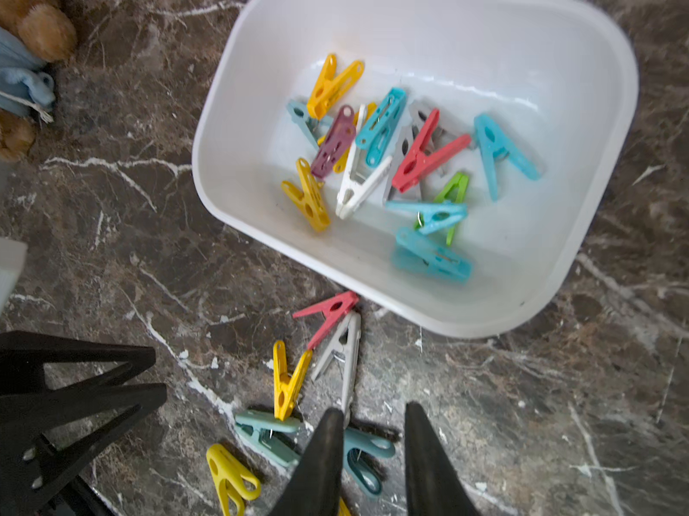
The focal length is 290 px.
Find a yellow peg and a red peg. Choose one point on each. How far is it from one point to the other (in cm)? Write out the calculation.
Yellow peg: at (228, 470), depth ≈ 24.0 cm
Red peg: at (417, 165), depth ≈ 19.3 cm
Gap in the image plane ≈ 26.8 cm
Depth gap = 24.0 − 19.3 = 4.7 cm
Distance = √(gap in the image plane² + depth gap²) = √(26.8² + 4.7²) = 27.2 cm
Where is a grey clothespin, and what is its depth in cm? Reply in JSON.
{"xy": [343, 346], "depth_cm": 21.6}
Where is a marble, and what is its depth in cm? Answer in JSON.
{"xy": [616, 409], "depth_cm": 17.2}
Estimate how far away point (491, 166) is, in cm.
19.1
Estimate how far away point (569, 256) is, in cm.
12.9
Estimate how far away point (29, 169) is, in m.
0.392
